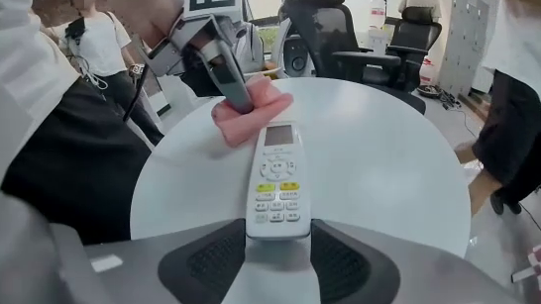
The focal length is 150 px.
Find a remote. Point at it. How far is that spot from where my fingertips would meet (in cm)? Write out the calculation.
Where the fingertips would meet: pixel (269, 217), depth: about 10.7 cm
Remote: pixel (278, 185), depth: about 12.3 cm
Ahead = object depth - fingertip depth = 12.3 - 10.7 = 1.6 cm
Right of the fingertips: about 0.7 cm
Down from the fingertips: about -2.1 cm
Total distance = sqrt(ahead^2 + right^2 + down^2) = sqrt(1.6^2 + 0.7^2 + (-2.1)^2) = 2.7 cm
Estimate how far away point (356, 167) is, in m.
0.15
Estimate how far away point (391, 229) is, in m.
0.10
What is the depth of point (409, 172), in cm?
13.6
